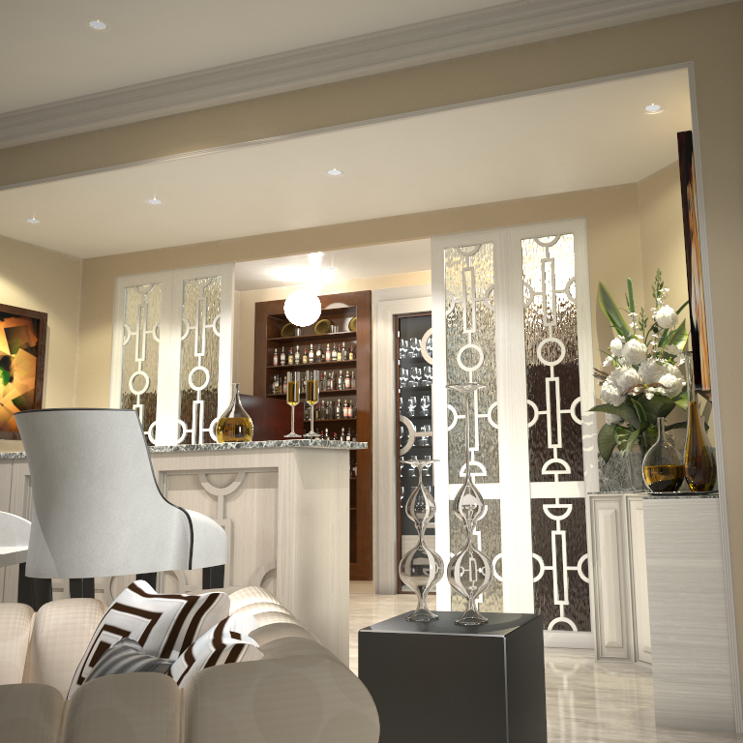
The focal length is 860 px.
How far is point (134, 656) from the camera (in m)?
1.105
